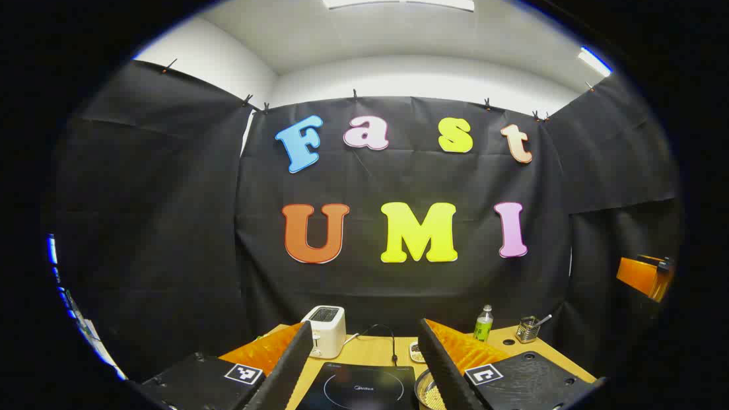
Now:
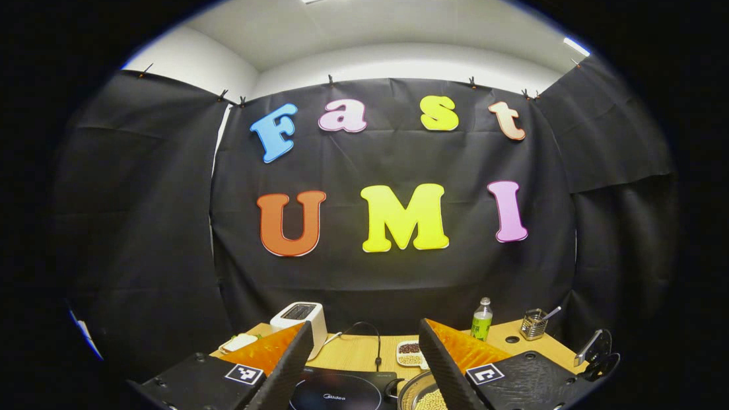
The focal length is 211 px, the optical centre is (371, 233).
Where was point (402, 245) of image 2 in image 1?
[416, 257]
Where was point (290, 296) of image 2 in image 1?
[311, 301]
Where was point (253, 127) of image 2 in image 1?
[278, 136]
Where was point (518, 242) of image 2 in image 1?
[518, 258]
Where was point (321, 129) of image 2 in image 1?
[346, 145]
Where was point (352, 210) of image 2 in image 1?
[372, 223]
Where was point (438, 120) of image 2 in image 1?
[454, 142]
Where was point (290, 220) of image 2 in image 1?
[314, 230]
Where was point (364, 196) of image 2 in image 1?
[384, 211]
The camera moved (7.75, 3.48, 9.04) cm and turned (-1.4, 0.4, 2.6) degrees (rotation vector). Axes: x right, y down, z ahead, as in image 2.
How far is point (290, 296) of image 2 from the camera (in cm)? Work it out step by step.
Match in image 1: (311, 301)
Lens distortion: too large to triangulate
Depth by eye ~ 82.1 cm
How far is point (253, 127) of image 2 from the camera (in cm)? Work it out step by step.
Match in image 1: (278, 136)
Lens distortion: too large to triangulate
Depth by eye ~ 84.4 cm
